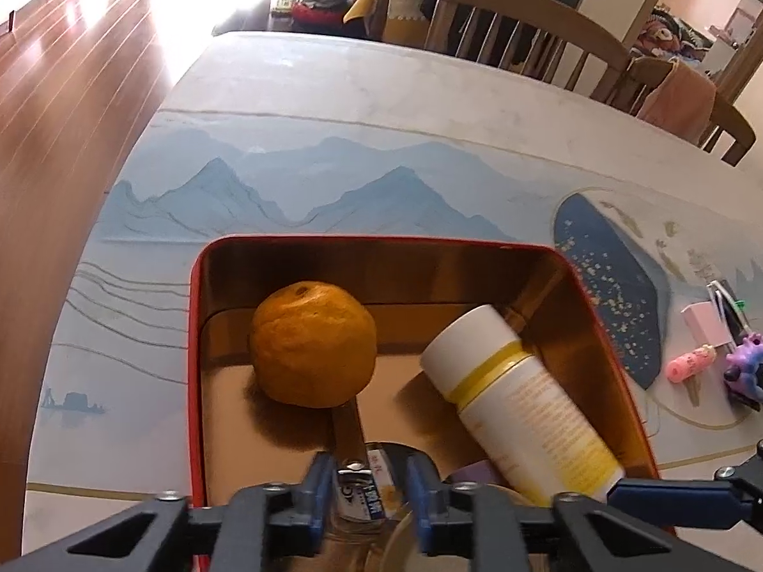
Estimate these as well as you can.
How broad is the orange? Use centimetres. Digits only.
5.2
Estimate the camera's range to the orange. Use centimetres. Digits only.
18.1
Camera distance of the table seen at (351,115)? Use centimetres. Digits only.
36.4
